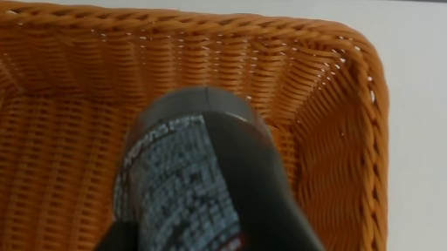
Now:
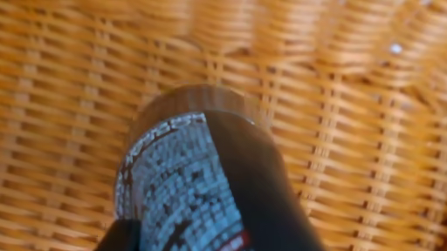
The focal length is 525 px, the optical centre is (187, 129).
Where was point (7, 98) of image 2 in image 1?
[51, 149]
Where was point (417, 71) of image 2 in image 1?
[267, 110]
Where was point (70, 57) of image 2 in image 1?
[84, 124]
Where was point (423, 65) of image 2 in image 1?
[268, 106]
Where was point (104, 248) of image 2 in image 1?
on the gripper
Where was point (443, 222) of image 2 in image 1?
[294, 189]
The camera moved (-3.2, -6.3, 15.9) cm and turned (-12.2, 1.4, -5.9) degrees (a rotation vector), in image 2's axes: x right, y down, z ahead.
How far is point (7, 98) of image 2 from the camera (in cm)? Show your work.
Match in image 1: (51, 149)
Lens distortion: small
Corrected for the turn = (51, 149) rotated by (12.2, -1.4, 5.9) degrees = (39, 21)
Shift in y = 21 - 98 = -77 px
Pixels from centre = 21 - 129 = -108 px
Depth = (focal length * move down - pixels from centre * move ahead) / shift = (525 * (-6.3) - (-108) * 15.9) / (-77) = (-3307.5 - (-1717.2)) / (-77) = -1590.3 / (-77) = 20.7 cm
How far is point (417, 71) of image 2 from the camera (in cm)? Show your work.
Match in image 1: (267, 110)
Lens distortion: small
Corrected for the turn = (267, 110) rotated by (12.2, -1.4, 5.9) degrees = (263, 4)
Shift in x = 263 - 417 = -154 px
Pixels from centre = 263 - 187 = 76 px
Depth = (focal length * move right - pixels from centre * move ahead) / shift = (525 * (-3.2) - 76 * 15.9) / (-154) = (-1680 - 1208.4) / (-154) = -2888.4 / (-154) = 18.8 cm
